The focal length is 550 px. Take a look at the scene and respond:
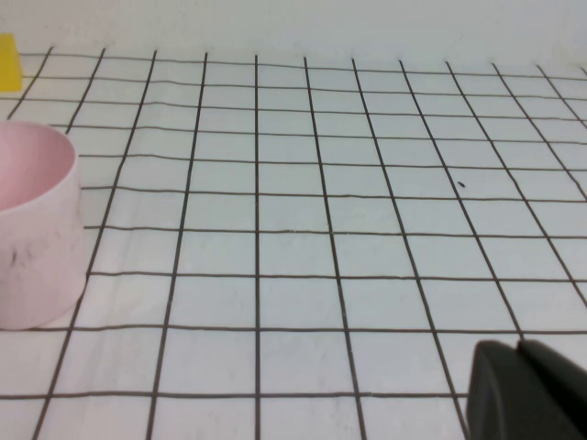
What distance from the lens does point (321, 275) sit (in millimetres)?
342

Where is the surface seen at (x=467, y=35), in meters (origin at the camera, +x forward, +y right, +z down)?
(0.559, 0.181, -0.192)

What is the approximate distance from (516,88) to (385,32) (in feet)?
0.456

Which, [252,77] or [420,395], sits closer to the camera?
[420,395]

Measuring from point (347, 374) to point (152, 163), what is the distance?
0.219 metres

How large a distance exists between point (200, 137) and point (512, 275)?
0.253m

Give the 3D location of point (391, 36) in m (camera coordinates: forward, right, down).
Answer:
(0.556, 0.105, -0.190)

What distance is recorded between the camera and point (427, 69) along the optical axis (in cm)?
56.3

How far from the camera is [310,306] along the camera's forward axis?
325mm

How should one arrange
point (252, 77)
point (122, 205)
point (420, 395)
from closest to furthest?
1. point (420, 395)
2. point (122, 205)
3. point (252, 77)

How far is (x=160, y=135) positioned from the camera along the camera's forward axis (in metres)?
0.441

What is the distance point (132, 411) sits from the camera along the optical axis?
270 mm

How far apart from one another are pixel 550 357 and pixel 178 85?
1.470ft

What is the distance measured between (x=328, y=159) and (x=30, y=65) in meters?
0.289

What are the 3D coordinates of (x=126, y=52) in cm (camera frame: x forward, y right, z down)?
(53.7, -15.4, -16.8)

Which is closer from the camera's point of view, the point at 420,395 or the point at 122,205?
the point at 420,395

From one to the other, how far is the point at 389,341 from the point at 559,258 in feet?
0.482

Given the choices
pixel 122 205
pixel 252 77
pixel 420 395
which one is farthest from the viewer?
pixel 252 77

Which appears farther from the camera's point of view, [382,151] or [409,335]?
[382,151]

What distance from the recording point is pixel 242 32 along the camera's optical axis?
546mm

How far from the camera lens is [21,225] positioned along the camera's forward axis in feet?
0.890

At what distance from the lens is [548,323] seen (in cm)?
33.5

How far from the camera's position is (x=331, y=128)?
0.470 m
